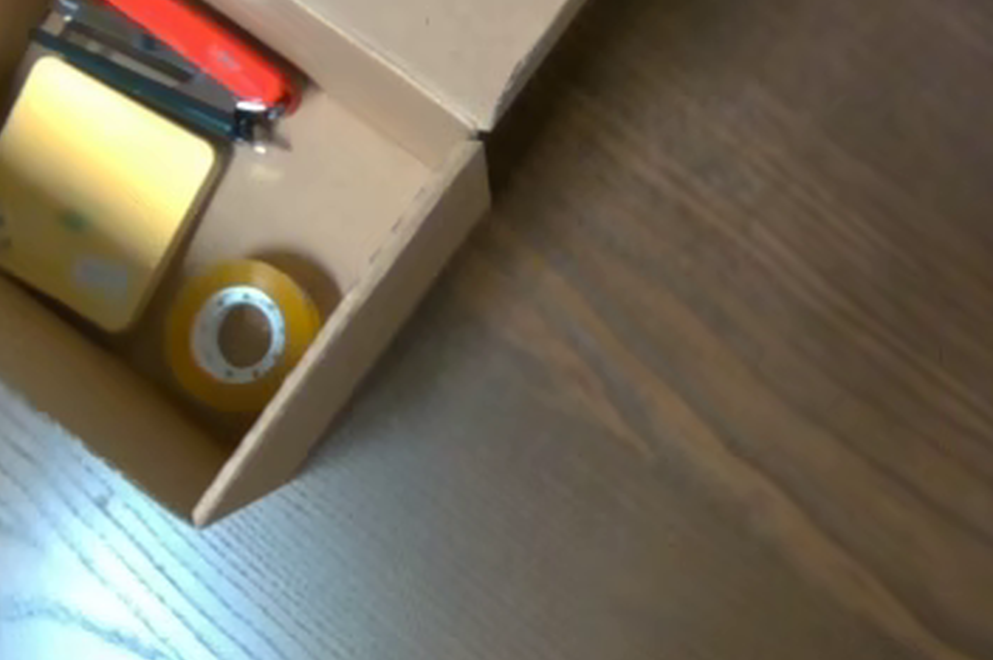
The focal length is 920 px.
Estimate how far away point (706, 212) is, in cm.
32.8
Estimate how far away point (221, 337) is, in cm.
34.1
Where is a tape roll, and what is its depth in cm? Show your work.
Position in the image: (244, 286)
Edge pixels: (191, 392), (279, 272)
Size in the image = √((279 − 191)² + (392 − 272)²) = 149 px
Physical size ≈ 5.5 cm
Depth = focal length × physical size / size in the image = 920 × 5.5 / 149 = 34.0 cm
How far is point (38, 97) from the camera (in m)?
0.35
